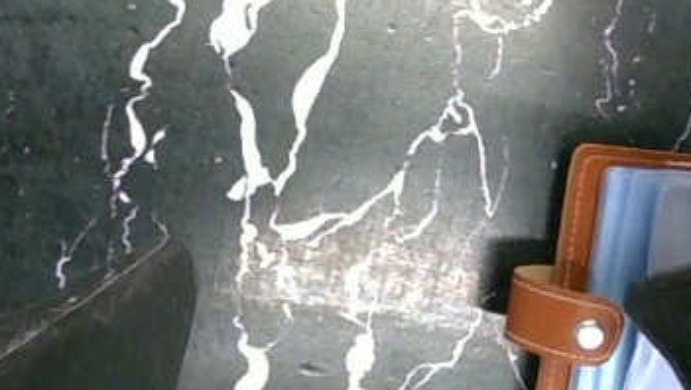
[request] depth from camera for pixel <656, 107>
(in metres)
[reply] 0.273 metres
[request] Tell me how far into the scene pixel <690, 359> sits, measured from the camera. (in metres)
[reply] 0.237 metres
[request] What's the camera depth reading for pixel <579, 64> (metres)?
[reply] 0.266 metres
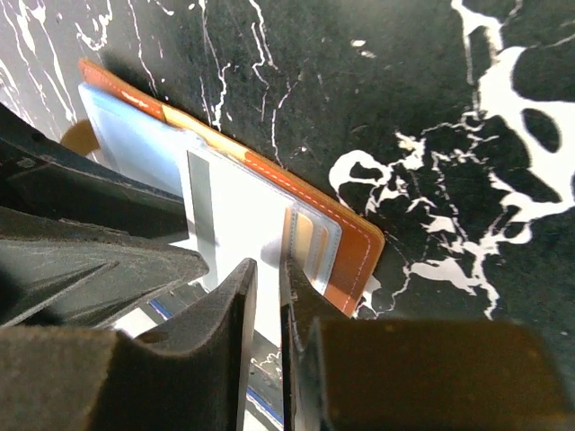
[request] depth from camera for pixel <254, 132>
(in metres)
[reply] 0.133 metres
[request] Tell me how far into the scene pixel <457, 57> sits, measured from the camera. (in metres)
[reply] 0.078 metres
[request] What's the camera depth reading for pixel <472, 104> (metres)?
[reply] 0.081 metres
